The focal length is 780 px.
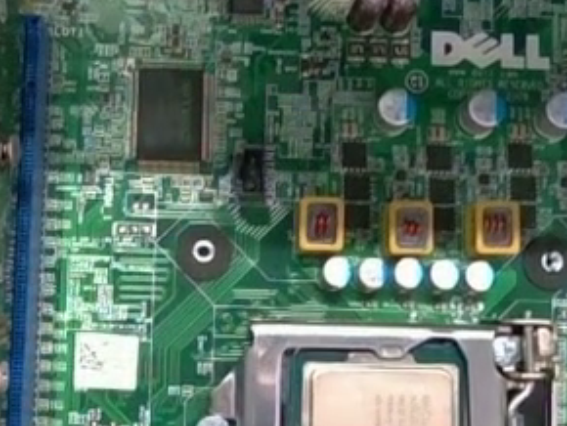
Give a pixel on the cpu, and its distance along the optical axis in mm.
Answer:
[382,421], 156 mm

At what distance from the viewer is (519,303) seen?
167 millimetres

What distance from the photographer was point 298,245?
16.1 centimetres

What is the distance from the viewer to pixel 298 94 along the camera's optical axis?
17.0 centimetres

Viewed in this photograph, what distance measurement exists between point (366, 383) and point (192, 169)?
5.8 centimetres

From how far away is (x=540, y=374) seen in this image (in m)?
0.162

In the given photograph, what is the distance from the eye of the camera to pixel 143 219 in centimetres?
16.3

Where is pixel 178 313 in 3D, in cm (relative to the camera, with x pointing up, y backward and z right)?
(-2.1, -16.1, -2.2)

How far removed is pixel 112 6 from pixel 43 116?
29mm

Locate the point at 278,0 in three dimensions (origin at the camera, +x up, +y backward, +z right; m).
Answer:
(0.046, -0.173, -0.001)

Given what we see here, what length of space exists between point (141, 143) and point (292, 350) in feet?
0.177

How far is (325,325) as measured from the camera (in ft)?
0.522

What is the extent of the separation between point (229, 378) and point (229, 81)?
6.3 centimetres

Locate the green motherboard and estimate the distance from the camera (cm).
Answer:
(245,51), 17.0 cm

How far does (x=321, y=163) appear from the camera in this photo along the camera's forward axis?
0.551 ft

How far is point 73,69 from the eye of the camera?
167 millimetres
